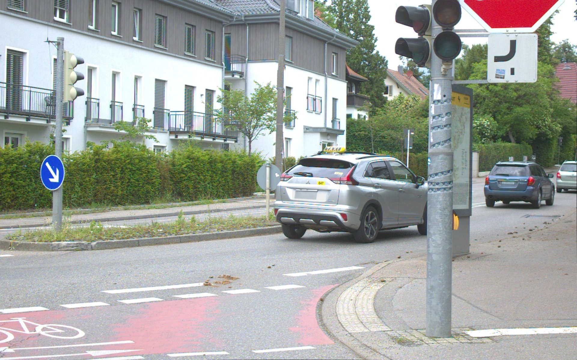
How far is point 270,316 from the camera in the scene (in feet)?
34.4

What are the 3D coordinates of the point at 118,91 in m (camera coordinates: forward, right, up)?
(44.18, -7.21, 3.61)

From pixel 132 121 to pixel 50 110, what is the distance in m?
3.20

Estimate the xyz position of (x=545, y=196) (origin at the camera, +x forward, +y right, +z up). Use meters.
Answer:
(32.56, 8.19, -0.62)

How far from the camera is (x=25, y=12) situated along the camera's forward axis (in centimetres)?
3851

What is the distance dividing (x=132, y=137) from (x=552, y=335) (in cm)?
3214

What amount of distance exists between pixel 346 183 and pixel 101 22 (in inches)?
1077

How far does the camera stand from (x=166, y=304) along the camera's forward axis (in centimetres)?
1098

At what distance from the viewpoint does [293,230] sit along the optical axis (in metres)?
19.3

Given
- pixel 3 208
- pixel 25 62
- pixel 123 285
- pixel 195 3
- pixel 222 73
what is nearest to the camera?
pixel 123 285

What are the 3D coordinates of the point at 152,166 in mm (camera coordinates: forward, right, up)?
(34462, -4482, 344)

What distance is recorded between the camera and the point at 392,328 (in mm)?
9582

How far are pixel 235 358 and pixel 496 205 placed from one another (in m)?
26.0

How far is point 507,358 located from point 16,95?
32580 mm

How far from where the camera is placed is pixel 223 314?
1045cm

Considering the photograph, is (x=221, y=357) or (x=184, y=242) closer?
(x=221, y=357)

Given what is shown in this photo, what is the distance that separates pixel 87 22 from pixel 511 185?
1932cm

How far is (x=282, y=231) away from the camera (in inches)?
756

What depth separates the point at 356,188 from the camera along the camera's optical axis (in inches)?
719

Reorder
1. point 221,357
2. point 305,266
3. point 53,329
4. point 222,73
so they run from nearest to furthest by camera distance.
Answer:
point 221,357 < point 53,329 < point 305,266 < point 222,73

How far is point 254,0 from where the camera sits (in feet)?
200

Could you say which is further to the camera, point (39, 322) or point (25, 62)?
point (25, 62)

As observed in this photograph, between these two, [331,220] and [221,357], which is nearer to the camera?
[221,357]
